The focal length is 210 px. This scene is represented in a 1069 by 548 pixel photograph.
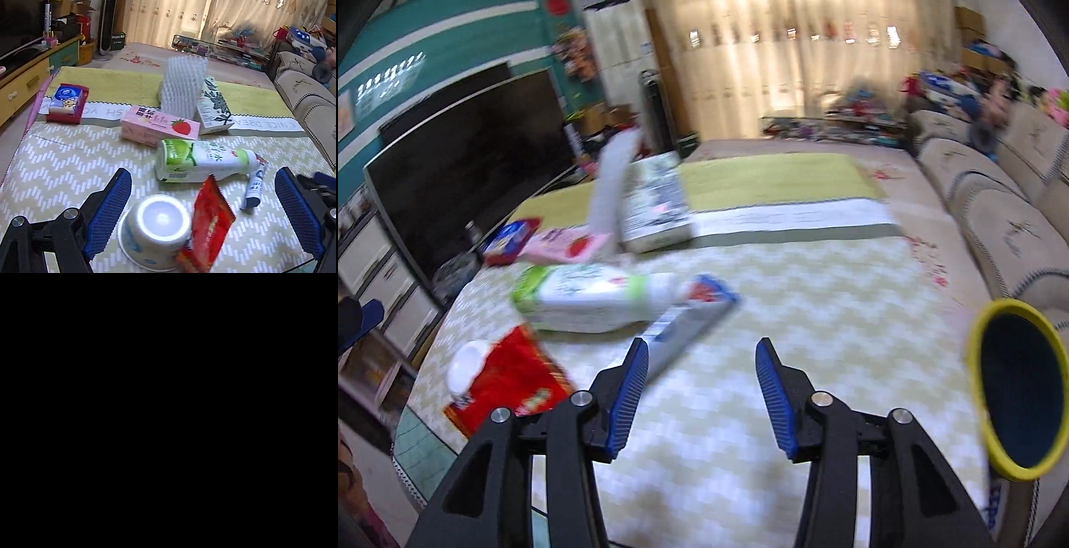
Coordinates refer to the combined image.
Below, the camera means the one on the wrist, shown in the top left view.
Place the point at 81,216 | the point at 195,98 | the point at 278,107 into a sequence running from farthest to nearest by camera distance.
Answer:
the point at 278,107
the point at 195,98
the point at 81,216

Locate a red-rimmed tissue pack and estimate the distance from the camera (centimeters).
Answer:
[67, 102], 34.2 centimeters

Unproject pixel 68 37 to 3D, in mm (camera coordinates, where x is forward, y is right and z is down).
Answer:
(1684, -1024, -924)

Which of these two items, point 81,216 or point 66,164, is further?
point 66,164

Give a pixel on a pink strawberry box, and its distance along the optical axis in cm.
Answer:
[159, 127], 31.9 cm

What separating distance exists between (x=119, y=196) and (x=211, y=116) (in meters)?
0.29

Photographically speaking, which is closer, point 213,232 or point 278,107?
point 213,232

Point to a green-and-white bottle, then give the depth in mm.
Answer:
(203, 162), 262 mm

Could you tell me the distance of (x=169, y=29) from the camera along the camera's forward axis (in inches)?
101.32

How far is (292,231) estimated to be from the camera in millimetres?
239

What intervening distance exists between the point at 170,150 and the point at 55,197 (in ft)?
0.56

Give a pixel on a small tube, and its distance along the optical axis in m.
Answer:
[254, 188], 0.261 m

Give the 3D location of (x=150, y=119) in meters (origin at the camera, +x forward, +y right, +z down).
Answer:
(0.332, -0.029, -0.027)

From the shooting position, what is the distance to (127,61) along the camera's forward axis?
193.6cm

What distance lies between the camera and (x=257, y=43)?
243.9cm

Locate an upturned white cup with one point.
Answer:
(156,235)

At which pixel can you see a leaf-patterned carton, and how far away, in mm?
(214, 108), 379 mm

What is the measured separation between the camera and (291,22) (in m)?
2.16

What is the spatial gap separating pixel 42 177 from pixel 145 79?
317mm

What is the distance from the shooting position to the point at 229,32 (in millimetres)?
2498

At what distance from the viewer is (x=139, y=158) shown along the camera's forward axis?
1.033 feet

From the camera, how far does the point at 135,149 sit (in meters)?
0.33

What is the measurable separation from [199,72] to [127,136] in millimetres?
177
